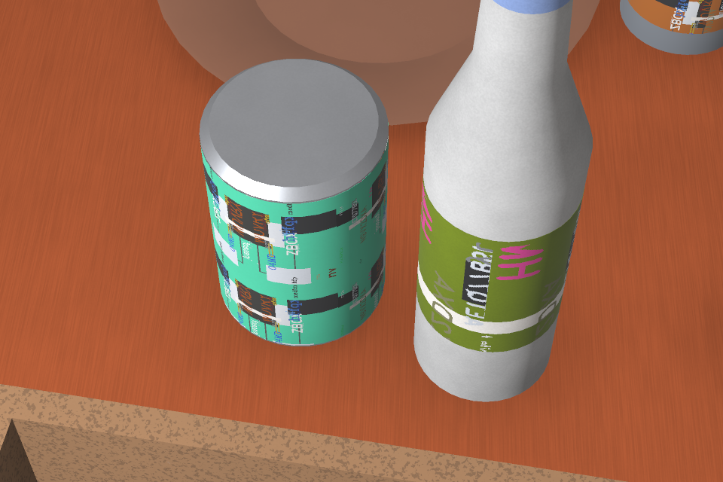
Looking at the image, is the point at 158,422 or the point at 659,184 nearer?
the point at 158,422

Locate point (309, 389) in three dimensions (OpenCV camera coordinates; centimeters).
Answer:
(-2.2, 6.4, 60.8)

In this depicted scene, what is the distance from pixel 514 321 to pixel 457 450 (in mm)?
69

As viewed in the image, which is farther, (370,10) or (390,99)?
(370,10)

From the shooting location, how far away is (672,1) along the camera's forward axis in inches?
27.53

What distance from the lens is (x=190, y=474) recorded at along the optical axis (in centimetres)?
47.5

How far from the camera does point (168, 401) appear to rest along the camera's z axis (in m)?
0.605

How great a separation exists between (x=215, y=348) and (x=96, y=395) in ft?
0.180

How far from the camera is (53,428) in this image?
46.4cm

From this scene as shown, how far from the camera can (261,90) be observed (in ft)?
1.844

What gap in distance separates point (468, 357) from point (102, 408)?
0.171 metres

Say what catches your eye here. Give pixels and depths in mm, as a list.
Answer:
- can (297, 199): 534 mm

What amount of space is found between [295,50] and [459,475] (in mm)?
322

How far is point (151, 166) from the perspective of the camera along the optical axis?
68.1 centimetres

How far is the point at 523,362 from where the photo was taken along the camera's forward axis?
58.6 cm

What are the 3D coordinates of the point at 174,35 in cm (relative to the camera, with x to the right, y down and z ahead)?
(-9.6, -10.6, 73.2)

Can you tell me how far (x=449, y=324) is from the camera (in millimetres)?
567
